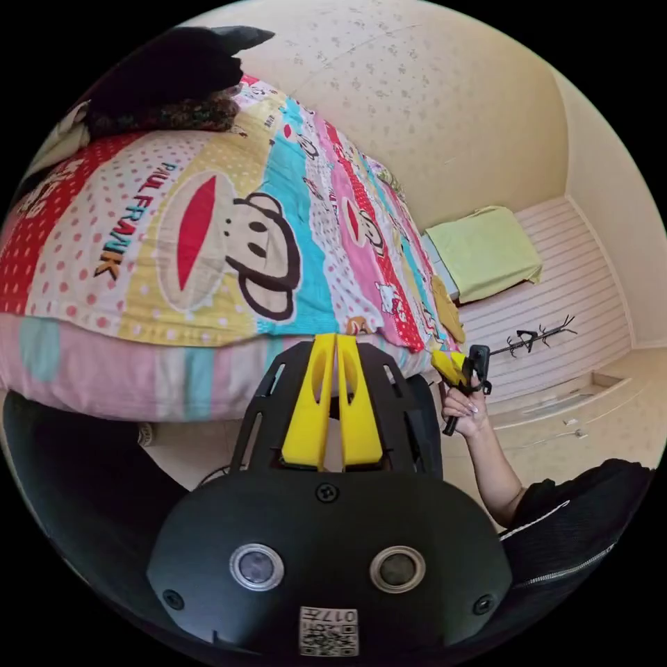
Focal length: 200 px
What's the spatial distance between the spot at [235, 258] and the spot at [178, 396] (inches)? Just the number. 6.3
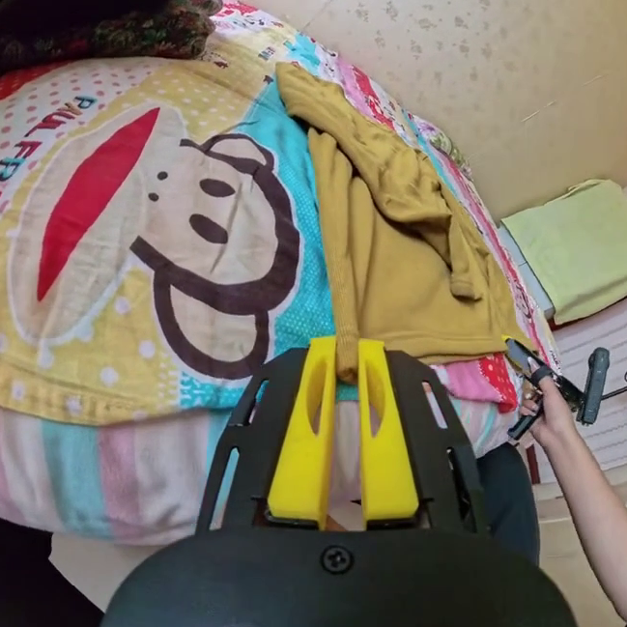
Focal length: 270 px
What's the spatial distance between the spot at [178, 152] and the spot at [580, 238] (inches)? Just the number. 113.1
